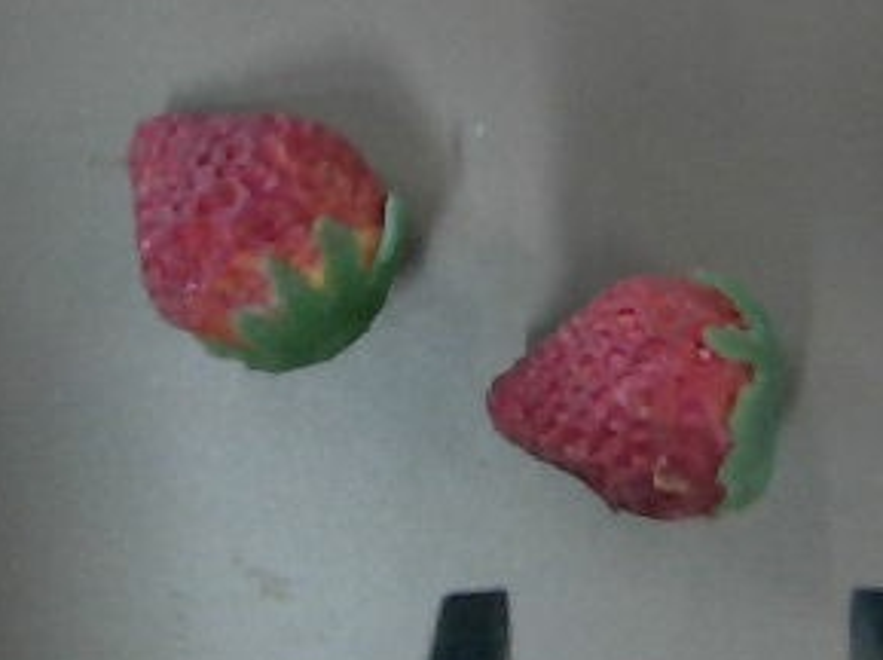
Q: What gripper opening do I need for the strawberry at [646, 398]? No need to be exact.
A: about 4 centimeters
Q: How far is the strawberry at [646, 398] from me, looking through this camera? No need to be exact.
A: about 17 centimeters
